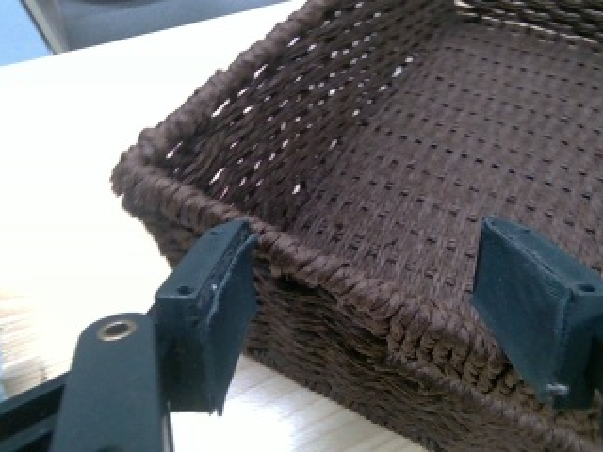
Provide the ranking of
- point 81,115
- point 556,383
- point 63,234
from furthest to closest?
point 81,115 > point 63,234 > point 556,383

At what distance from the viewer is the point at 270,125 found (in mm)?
225

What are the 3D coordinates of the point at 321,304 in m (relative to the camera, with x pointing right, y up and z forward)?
(0.007, -0.026, 0.137)

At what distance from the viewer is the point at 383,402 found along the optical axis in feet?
0.551

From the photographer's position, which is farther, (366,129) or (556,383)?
(366,129)

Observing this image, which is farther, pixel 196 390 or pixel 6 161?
pixel 6 161

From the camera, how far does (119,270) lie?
0.796 feet

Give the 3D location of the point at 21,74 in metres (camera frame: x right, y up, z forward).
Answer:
(-0.240, 0.130, 0.362)

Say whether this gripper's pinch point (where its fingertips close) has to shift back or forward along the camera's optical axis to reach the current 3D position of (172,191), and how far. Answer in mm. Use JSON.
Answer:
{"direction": "forward", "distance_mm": 39}

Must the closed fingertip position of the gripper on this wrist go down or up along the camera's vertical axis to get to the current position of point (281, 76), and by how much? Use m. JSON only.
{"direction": "up", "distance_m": 0.088}

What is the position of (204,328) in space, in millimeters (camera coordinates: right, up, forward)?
(-17, -18, 72)

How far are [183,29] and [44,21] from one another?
3.730 ft

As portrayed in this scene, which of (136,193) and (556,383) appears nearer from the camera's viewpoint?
(556,383)

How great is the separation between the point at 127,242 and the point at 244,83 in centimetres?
12.4

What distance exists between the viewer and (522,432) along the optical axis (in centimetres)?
11.2

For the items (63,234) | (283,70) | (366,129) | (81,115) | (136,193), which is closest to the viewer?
(136,193)

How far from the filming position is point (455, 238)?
0.781 feet

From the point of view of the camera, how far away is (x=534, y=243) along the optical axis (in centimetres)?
8.2

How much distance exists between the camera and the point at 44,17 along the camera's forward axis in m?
1.234

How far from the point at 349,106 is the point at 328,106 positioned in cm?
2.6

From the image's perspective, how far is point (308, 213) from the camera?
0.832 feet

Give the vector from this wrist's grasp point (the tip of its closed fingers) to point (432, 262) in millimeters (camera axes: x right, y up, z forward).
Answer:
(59, -13, 116)

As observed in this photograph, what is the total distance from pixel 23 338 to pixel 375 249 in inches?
7.67

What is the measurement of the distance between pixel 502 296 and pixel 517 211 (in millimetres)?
186

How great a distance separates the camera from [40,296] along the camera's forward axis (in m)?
0.234

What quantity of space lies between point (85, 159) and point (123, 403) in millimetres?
286

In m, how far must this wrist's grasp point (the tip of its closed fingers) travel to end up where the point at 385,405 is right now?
0.091
